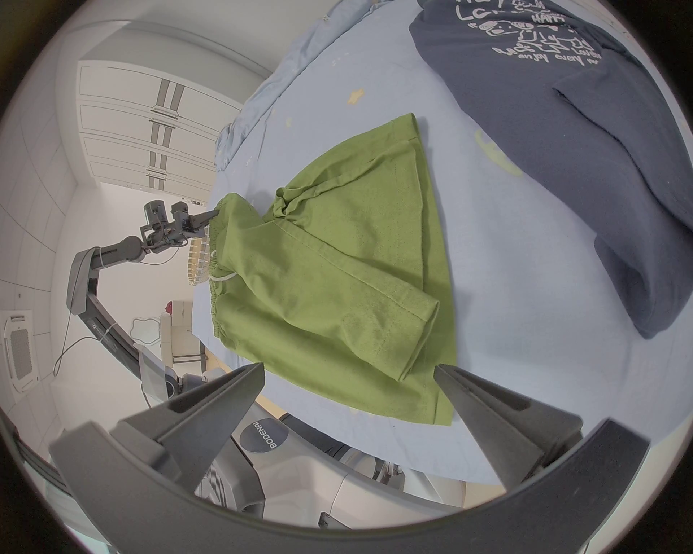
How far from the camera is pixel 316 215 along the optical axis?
0.691 ft

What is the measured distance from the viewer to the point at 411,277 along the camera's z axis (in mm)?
132

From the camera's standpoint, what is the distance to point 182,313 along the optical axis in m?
2.40

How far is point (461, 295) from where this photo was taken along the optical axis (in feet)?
0.37

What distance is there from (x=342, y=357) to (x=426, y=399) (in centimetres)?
7.5

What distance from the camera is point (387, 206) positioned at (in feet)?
0.50

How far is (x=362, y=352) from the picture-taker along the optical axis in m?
0.13

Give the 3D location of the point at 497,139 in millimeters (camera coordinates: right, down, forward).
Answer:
(113, -103, 96)

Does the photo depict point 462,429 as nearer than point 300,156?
Yes

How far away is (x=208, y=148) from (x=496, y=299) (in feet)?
6.59

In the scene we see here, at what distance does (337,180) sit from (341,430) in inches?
10.59

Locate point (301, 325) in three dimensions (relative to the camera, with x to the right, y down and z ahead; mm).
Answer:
(-44, 47, 177)

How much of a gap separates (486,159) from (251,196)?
0.47 meters

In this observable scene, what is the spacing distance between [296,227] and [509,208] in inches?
8.64

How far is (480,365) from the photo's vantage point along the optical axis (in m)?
0.10

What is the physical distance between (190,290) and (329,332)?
3.42m

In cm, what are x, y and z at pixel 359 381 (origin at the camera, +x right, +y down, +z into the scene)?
(1.0, 8.3, 13.8)

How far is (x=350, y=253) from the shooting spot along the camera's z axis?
172 millimetres

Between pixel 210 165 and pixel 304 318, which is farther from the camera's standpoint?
pixel 210 165

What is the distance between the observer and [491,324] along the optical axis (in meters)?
0.10

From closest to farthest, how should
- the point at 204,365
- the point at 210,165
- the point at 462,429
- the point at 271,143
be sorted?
the point at 462,429 < the point at 271,143 < the point at 210,165 < the point at 204,365

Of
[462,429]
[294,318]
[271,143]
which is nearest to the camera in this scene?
[462,429]

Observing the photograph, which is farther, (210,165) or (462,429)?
(210,165)
